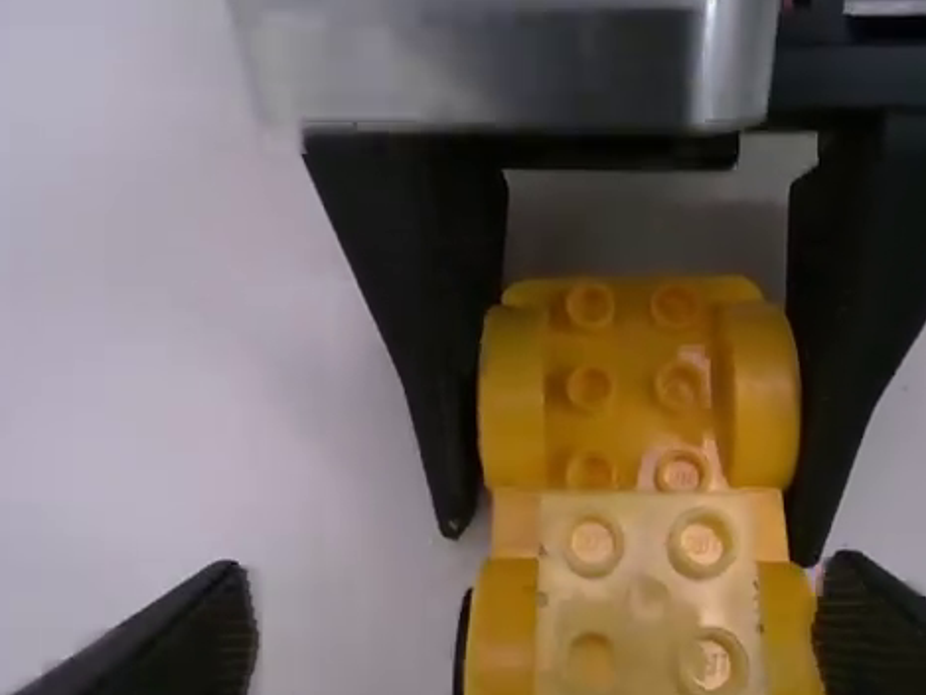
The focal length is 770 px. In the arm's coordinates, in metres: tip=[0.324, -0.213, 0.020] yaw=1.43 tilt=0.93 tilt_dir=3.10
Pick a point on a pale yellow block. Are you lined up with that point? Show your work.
Pale yellow block: pixel (646, 618)
Spot straight below the gripper: (552, 615)
Gap right in the picture: about 0.014 m
Gap up in the picture: about 0.000 m
Picture right, in the arm's axes = (cos(yaw), sin(yaw)) = (cos(1.43), sin(1.43)) = (0.140, 0.990)
Picture up, in the arm's axes = (-sin(yaw), cos(yaw)) = (-0.990, 0.140)
Move = gap right * picture right + gap up * picture up = 0.014 * (0.140, 0.990) + 0.000 * (-0.990, 0.140) = (0.002, 0.014) m
New position = tip + move = (0.324, -0.213) + (0.002, 0.014) = (0.326, -0.199) m
Length of the move = sqrt(0.002^2 + 0.014^2) = 0.014 m
Lined up (within 0.02 m)? 0.014 < 0.02, so yes
